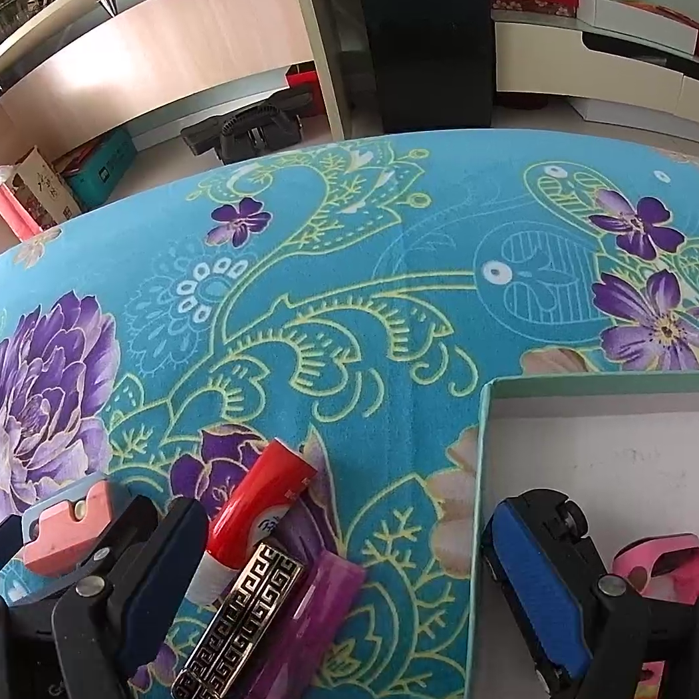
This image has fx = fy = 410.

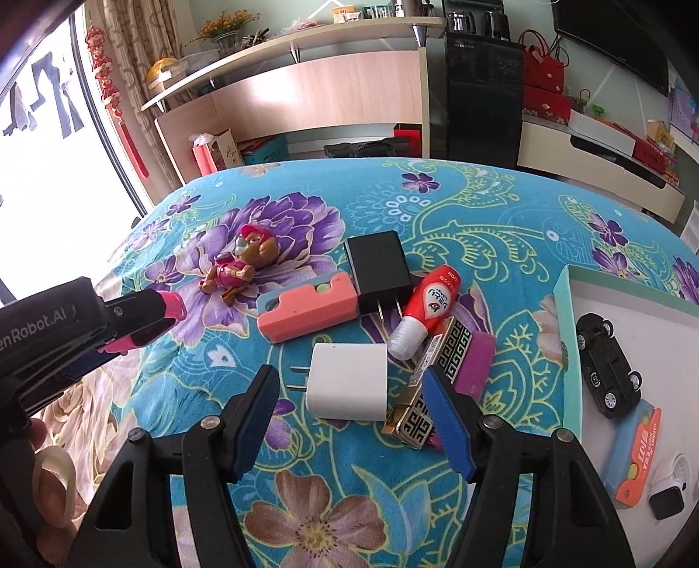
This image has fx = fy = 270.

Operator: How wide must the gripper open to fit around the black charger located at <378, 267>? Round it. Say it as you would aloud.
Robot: four centimetres
